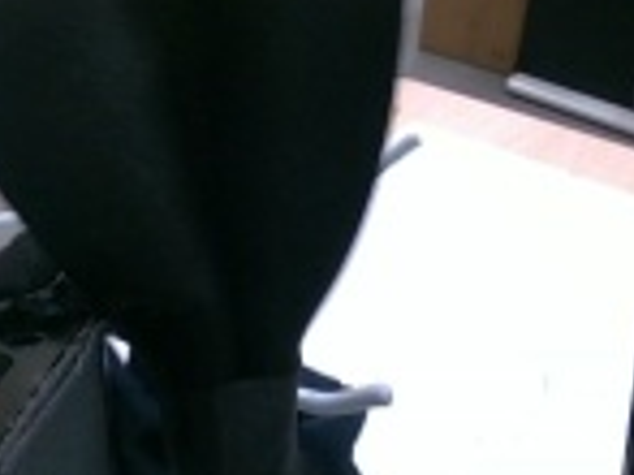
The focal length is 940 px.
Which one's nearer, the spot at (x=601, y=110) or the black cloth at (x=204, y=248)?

black cloth at (x=204, y=248)

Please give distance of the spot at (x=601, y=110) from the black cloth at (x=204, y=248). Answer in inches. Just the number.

86.2

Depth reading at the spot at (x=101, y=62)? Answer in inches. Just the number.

3.6

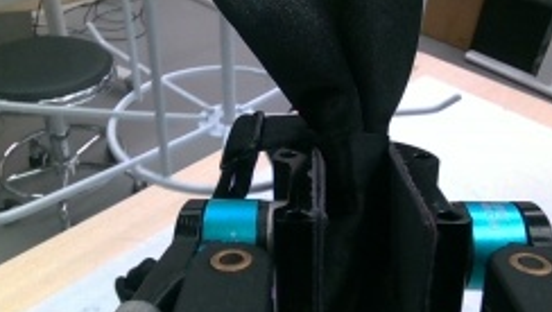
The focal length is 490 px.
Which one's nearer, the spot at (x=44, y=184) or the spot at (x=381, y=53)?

spot at (x=381, y=53)

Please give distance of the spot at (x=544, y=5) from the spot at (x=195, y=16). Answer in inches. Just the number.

61.0

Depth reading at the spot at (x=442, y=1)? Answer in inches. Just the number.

87.3

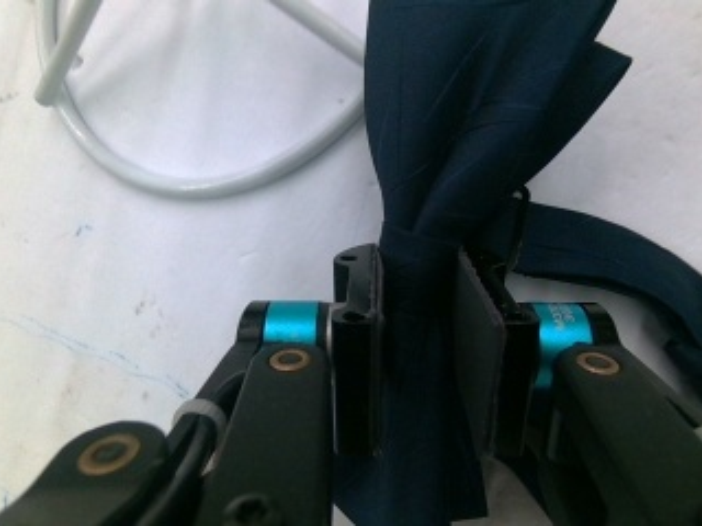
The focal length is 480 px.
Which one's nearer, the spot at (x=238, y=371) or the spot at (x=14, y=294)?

spot at (x=238, y=371)

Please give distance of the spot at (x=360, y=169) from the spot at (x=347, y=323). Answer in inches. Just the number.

2.4

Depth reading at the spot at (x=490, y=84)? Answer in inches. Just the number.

3.0

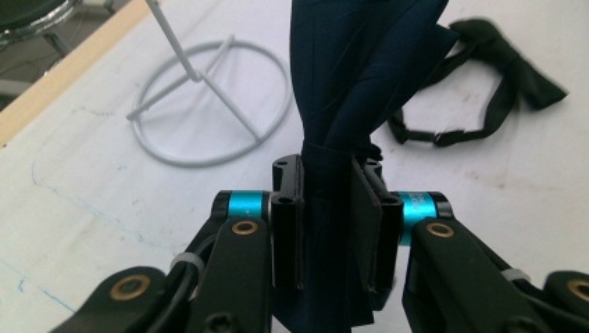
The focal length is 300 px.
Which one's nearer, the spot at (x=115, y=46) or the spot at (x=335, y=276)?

spot at (x=335, y=276)

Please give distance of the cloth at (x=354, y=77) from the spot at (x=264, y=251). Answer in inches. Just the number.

2.0

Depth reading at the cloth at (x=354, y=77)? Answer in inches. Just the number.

3.3

